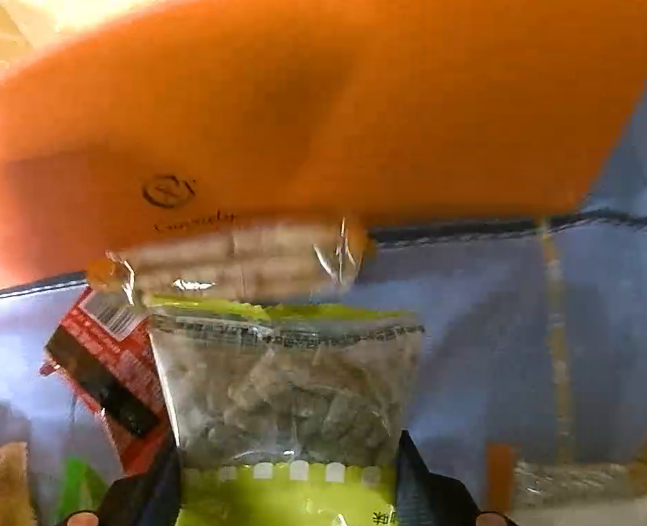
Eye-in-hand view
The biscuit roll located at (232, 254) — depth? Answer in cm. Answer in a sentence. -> Relative to the camera, the biscuit roll located at (232, 254) sits at a depth of 13.1 cm.
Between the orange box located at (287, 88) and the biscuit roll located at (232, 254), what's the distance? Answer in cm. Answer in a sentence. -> Measured in 3D, the distance from the orange box located at (287, 88) to the biscuit roll located at (232, 254) is 5.7 cm.
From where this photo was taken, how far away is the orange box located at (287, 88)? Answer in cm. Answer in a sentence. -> The distance from the camera to the orange box located at (287, 88) is 9.2 cm.
